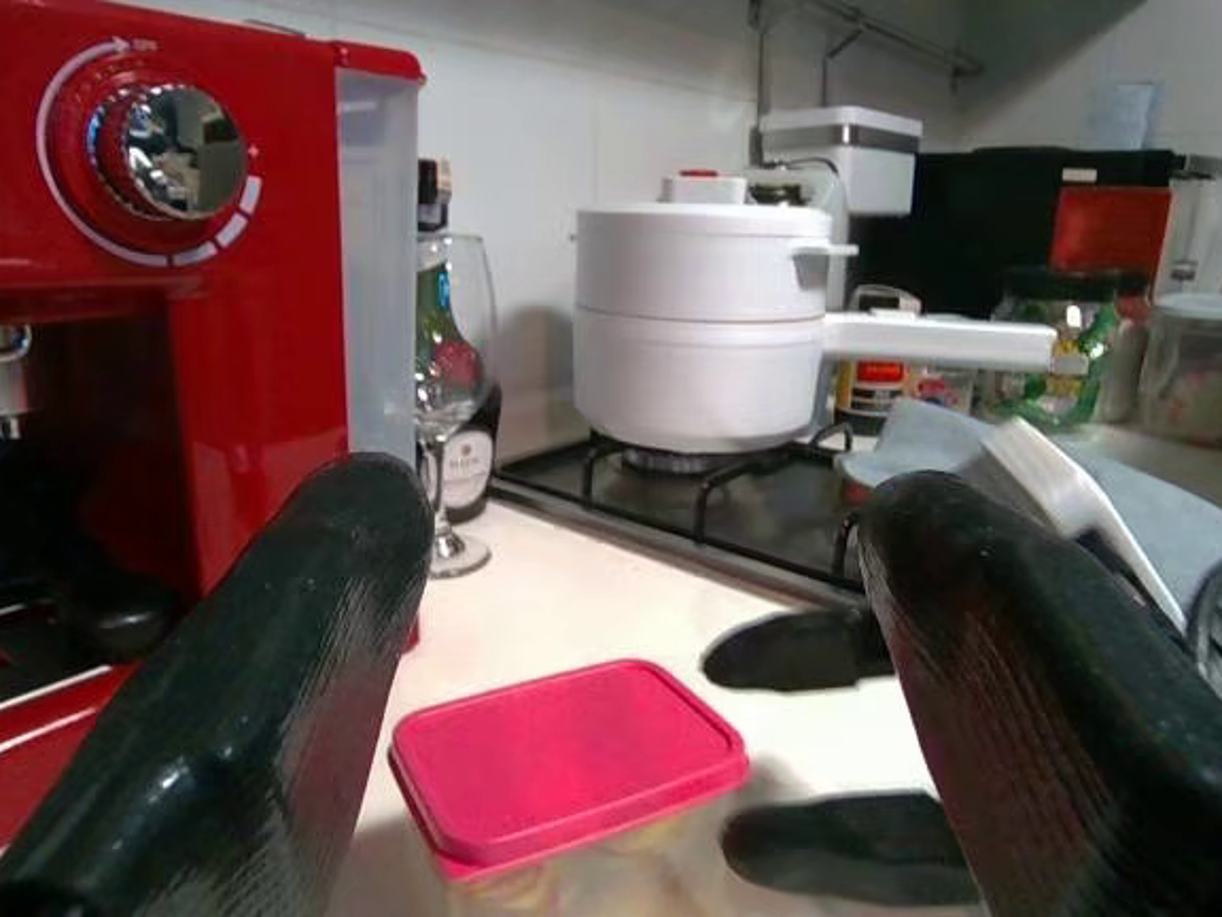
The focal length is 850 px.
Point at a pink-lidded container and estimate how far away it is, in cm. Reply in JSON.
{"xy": [567, 790], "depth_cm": 22.8}
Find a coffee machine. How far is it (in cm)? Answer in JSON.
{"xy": [153, 211], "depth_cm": 28.7}
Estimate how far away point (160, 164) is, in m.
0.279
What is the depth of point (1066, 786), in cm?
6.2
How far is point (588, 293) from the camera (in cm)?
63.4
